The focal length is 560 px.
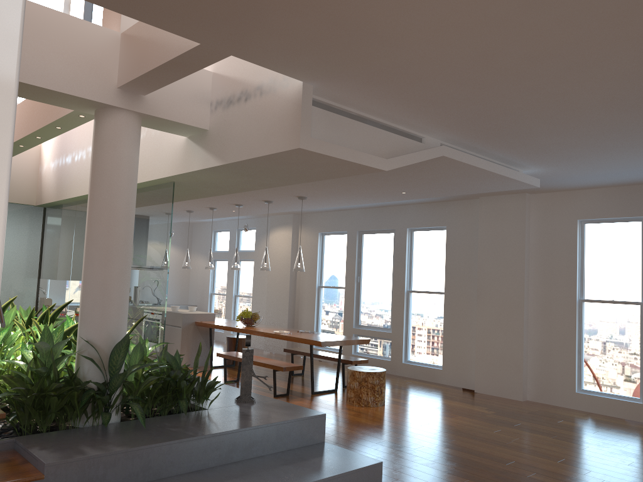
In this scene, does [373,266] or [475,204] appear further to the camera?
[373,266]

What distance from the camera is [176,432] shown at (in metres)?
3.69

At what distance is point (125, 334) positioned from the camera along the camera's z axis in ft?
13.2

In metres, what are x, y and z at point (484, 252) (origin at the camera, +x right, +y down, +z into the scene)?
(2.26, 0.16, 7.72)

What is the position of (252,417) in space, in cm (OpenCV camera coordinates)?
(-52, 133, 419)

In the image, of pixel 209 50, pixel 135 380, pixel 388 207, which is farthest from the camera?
pixel 388 207

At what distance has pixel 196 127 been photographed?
4.39m

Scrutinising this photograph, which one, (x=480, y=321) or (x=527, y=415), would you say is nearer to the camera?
(x=527, y=415)

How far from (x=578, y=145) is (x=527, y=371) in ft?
11.5

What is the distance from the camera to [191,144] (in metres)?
4.62

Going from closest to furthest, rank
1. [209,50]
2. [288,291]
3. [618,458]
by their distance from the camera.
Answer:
1. [209,50]
2. [618,458]
3. [288,291]

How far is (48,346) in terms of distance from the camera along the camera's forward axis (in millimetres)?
3748

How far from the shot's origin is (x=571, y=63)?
10.4ft

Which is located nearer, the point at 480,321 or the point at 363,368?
the point at 363,368

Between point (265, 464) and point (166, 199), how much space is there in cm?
258

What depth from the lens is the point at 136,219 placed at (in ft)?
18.3

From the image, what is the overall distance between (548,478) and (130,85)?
4.21 metres

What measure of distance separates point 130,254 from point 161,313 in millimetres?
1167

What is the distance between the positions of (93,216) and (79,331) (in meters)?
0.80

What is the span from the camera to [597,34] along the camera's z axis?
2793mm

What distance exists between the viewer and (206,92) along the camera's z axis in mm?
4434

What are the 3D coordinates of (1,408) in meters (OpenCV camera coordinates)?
(-2.42, 1.27, 4.22)

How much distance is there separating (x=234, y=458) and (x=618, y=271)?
5174 mm
